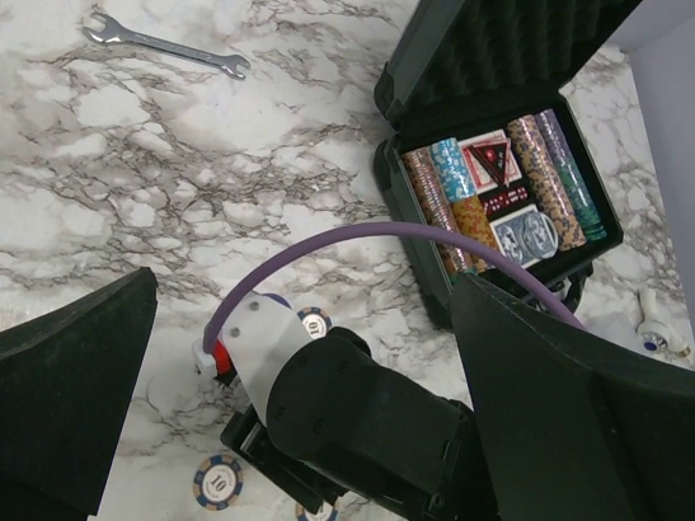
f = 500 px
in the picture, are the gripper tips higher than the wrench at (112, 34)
No.
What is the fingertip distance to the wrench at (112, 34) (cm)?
Approximately 39.5 cm.
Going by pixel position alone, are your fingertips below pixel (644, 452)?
No.
